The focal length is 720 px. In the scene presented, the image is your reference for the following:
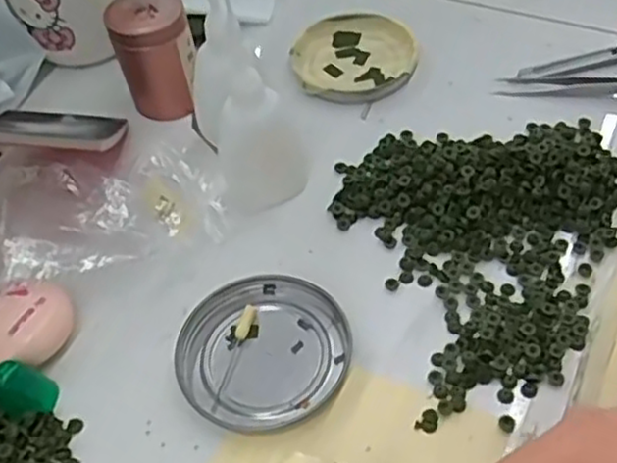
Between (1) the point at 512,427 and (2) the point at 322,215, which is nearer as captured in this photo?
(1) the point at 512,427

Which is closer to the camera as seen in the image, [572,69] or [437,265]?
[437,265]

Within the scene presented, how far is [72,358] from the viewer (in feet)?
1.143

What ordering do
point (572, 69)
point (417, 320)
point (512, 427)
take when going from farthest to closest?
point (572, 69)
point (417, 320)
point (512, 427)

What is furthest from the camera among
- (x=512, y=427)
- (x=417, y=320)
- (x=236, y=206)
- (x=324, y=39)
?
(x=324, y=39)

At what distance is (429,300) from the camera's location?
35.2 cm

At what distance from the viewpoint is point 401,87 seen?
44.8cm

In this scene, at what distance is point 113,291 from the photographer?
36.4 cm

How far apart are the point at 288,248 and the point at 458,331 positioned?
9.9 cm

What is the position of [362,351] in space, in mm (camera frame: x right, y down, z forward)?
(25, 56, 336)

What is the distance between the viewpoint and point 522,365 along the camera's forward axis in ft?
1.058

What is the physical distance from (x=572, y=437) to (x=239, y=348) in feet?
0.573

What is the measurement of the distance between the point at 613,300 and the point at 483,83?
171mm

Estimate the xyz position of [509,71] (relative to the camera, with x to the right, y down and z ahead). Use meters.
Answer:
(0.126, -0.101, 0.447)

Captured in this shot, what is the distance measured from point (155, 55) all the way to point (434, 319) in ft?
0.721

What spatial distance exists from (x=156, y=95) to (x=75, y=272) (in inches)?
5.14

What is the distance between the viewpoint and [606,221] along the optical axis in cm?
36.7

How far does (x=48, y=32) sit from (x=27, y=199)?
143mm

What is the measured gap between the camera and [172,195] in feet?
1.315

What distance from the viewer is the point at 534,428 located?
0.307 m

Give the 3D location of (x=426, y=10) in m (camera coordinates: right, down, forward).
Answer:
(0.081, -0.153, 0.496)

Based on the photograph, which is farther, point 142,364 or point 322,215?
point 322,215

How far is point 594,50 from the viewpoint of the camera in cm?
45.6
